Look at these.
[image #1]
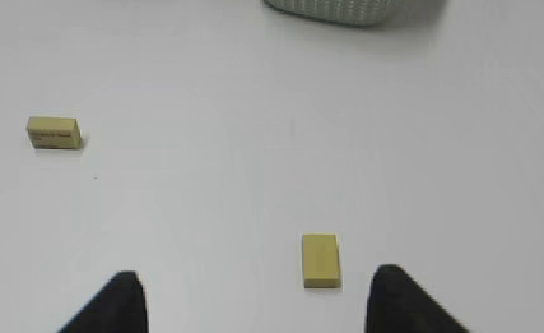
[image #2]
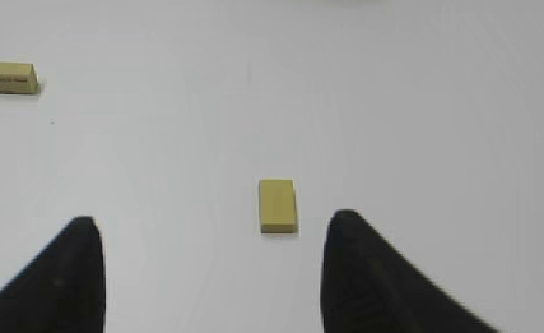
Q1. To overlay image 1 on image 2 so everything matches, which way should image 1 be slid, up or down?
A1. up

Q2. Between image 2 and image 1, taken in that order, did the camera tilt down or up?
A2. up

